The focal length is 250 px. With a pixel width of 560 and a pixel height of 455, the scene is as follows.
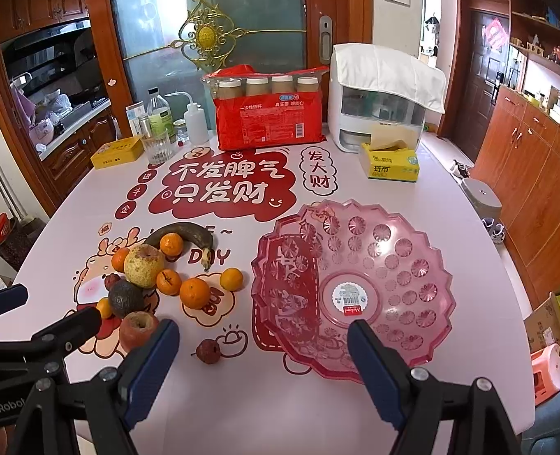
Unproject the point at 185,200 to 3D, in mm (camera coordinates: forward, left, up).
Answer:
(518, 204, 61)

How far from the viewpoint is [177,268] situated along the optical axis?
39.0cm

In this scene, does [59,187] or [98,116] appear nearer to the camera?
[59,187]

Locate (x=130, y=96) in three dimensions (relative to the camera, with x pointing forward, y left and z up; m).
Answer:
(0.683, 0.509, 0.479)

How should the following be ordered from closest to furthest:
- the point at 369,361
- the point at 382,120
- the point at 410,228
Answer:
1. the point at 369,361
2. the point at 410,228
3. the point at 382,120

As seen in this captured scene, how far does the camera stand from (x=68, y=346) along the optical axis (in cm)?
8.2

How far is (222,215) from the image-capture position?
48.0 centimetres

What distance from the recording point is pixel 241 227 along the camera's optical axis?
45.7cm

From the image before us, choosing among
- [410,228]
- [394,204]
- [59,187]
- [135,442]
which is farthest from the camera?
[59,187]

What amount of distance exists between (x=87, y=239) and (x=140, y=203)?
0.152m

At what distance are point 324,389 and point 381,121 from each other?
58.2cm

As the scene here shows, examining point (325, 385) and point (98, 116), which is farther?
point (98, 116)

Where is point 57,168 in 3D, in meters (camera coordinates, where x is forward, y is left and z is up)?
(1.067, 1.353, 0.416)

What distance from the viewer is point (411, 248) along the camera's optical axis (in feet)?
1.162

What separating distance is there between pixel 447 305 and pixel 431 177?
444mm

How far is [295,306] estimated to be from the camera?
0.325 m

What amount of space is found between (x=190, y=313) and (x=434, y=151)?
9.462 feet

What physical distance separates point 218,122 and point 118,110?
1.493 ft

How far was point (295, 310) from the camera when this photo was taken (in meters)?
0.316

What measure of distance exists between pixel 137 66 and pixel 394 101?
80.1 cm

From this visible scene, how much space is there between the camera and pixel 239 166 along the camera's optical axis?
0.606m

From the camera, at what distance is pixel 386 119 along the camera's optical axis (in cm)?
56.2

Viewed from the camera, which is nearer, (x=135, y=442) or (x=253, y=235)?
(x=135, y=442)
